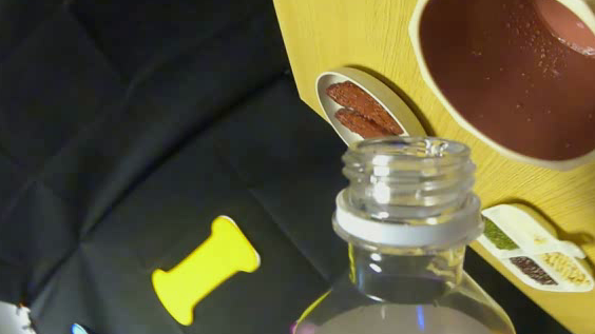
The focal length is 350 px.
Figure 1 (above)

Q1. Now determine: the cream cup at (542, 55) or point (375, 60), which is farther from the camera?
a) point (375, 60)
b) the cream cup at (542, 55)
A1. a)

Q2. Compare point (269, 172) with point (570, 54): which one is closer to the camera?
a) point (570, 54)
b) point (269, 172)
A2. a)

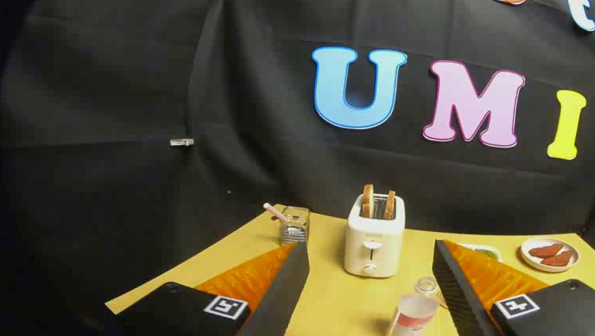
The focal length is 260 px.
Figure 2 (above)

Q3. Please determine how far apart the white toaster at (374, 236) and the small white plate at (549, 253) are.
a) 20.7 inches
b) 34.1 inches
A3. a)

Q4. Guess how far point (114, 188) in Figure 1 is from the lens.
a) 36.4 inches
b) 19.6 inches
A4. a)

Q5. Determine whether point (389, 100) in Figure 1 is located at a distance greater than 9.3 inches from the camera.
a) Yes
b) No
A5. a)

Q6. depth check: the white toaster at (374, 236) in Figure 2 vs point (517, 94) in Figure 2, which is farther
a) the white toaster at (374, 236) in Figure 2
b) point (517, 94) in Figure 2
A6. b)

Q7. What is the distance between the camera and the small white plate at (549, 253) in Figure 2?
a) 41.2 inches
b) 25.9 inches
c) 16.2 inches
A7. c)

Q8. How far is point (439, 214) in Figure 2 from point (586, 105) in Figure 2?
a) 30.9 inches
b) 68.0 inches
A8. a)

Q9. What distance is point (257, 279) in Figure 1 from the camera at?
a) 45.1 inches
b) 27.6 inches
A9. b)

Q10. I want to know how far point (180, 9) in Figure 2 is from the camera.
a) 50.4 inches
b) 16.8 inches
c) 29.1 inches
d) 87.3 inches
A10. c)

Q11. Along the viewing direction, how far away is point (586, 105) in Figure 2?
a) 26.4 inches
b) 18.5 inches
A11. b)

